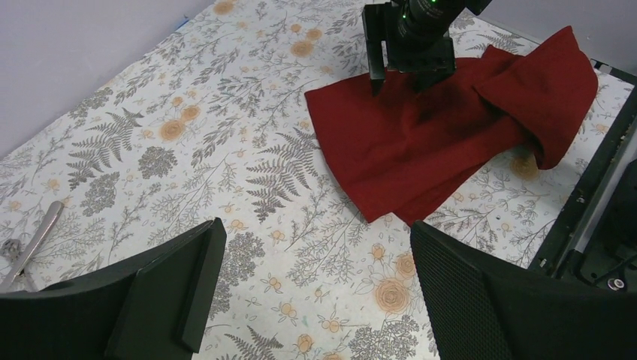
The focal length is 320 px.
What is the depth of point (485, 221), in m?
0.42
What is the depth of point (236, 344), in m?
0.38
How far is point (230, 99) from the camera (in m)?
0.53
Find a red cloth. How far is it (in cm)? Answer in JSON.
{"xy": [408, 142], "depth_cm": 46.8}
